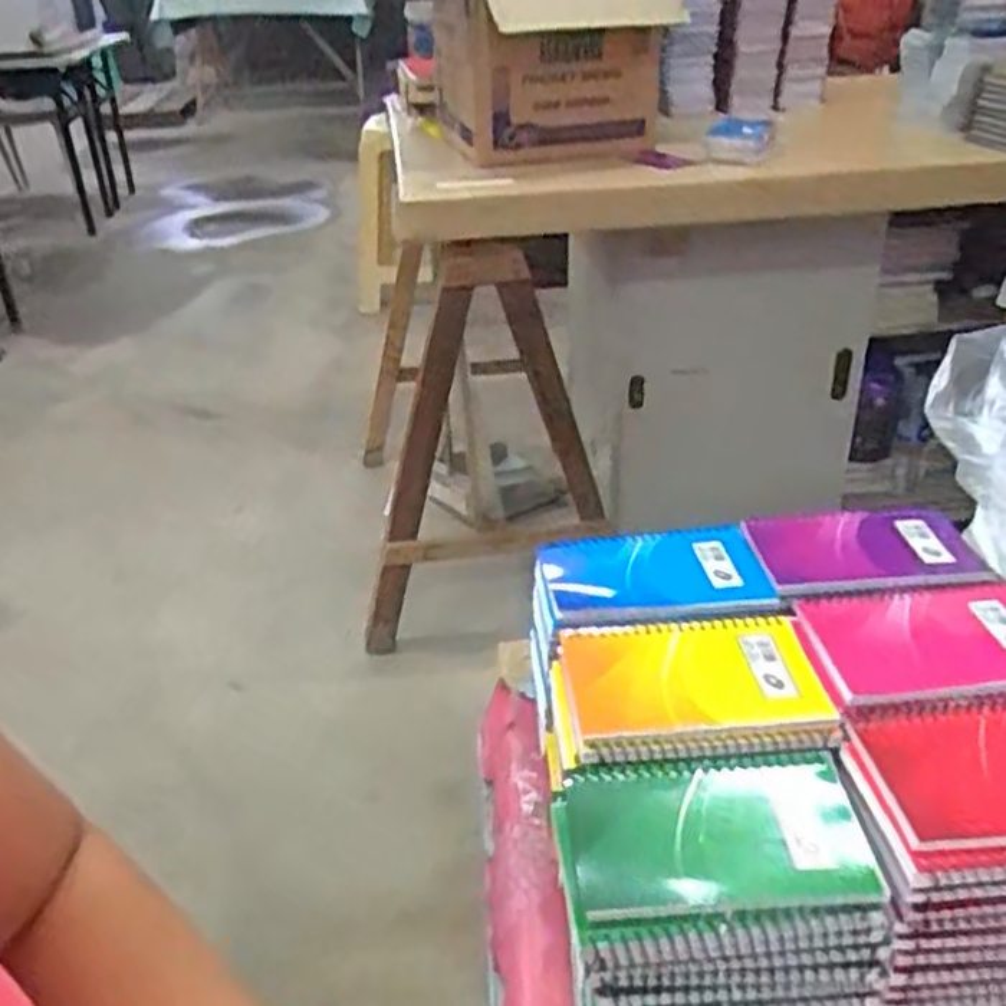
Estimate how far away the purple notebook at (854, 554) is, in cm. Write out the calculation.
Endpoints: (742, 525), (997, 578)
True size ≈ 16.4 cm
Size in the image = √((997 − 742)² + (578 − 525)²) = 260 px
Focal length ≈ 990 px
Depth = focal length × true size / size in the image = 990 × 16.4 / 260 = 62.4 cm
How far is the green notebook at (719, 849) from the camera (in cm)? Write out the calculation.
Endpoints: (559, 849), (860, 826)
True size ≈ 13.9 cm
Size in the image = √((860 − 559)² + (849 − 826)²) = 302 px
Depth = focal length × true size / size in the image = 990 × 13.9 / 302 = 45.6 cm
